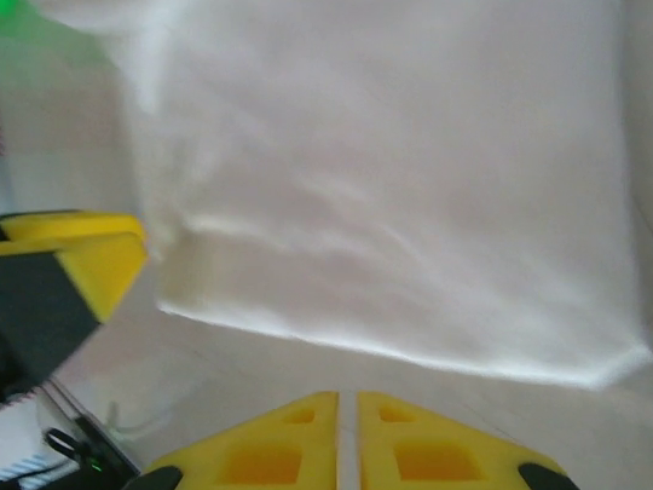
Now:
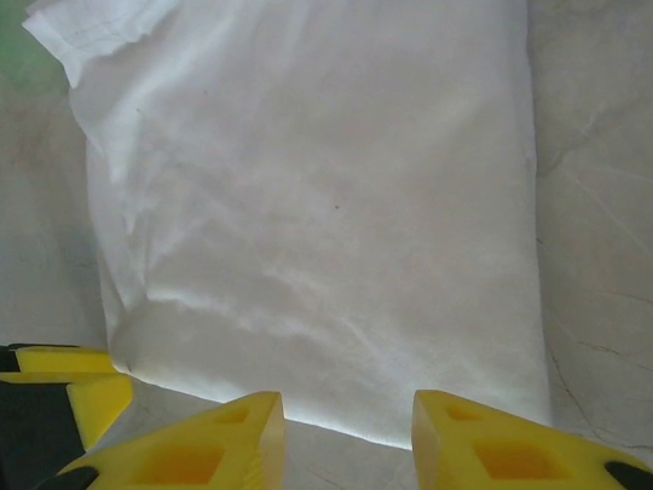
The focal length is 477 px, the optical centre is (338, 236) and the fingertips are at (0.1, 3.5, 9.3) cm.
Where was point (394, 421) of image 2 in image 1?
[445, 340]
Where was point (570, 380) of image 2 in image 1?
out of view
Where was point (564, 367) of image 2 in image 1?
out of view
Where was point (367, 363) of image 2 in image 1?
[413, 273]
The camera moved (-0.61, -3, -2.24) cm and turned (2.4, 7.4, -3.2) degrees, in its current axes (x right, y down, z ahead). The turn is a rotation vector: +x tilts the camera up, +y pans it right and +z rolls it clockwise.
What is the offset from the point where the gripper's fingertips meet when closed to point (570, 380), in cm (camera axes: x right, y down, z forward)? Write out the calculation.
In image 1: out of view, so can't triangulate
Estimated depth ≈ 14.1 cm
Right of the camera = (x - centre x) · depth / focal length = (570 - 338) · 14.1 / 477 = 6.9 cm
Down from the camera = (y - centre y) · depth / focal length = (380 - 236) · 14.1 / 477 = 4.3 cm
From the fingertips = (right, down, depth) - fingertips = (6.9, 4.3, 14.1) - (0.1, 3.5, 9.3) = (6.8, 0.8, 4.8) cm
Would closing now pinch that exact spot? no
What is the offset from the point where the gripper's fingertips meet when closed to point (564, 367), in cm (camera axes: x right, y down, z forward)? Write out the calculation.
In image 1: out of view, so can't triangulate
Estimated depth ≈ 14.1 cm
Right of the camera = (x - centre x) · depth / focal length = (564 - 338) · 14.1 / 477 = 6.7 cm
Down from the camera = (y - centre y) · depth / focal length = (367 - 236) · 14.1 / 477 = 3.9 cm
From the fingertips = (right, down, depth) - fingertips = (6.7, 3.9, 14.1) - (0.1, 3.5, 9.3) = (6.6, 0.4, 4.8) cm
Would closing now pinch that exact spot? no
